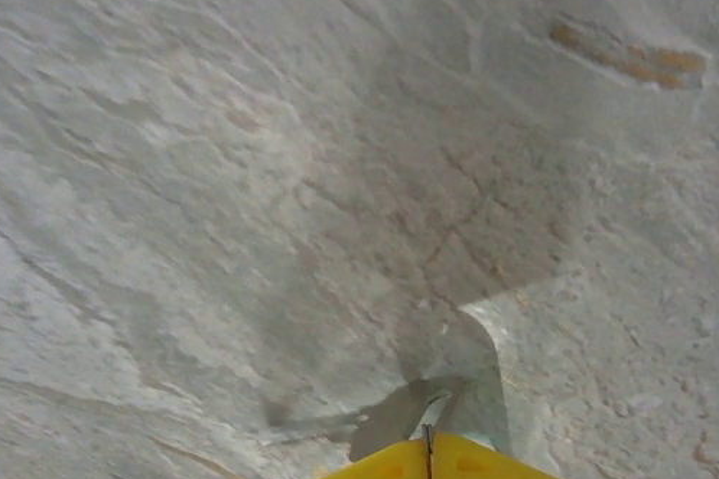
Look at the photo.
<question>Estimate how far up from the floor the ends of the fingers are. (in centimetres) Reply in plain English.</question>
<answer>To bring its tips level with the floor, the hand must descend 2.7 cm.</answer>
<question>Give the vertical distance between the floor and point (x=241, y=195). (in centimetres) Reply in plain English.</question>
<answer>Relative to the floor, the height of point (x=241, y=195) is 0.0 cm.</answer>
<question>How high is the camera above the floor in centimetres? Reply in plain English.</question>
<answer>The lens's height over the floor is 9.0 cm.</answer>
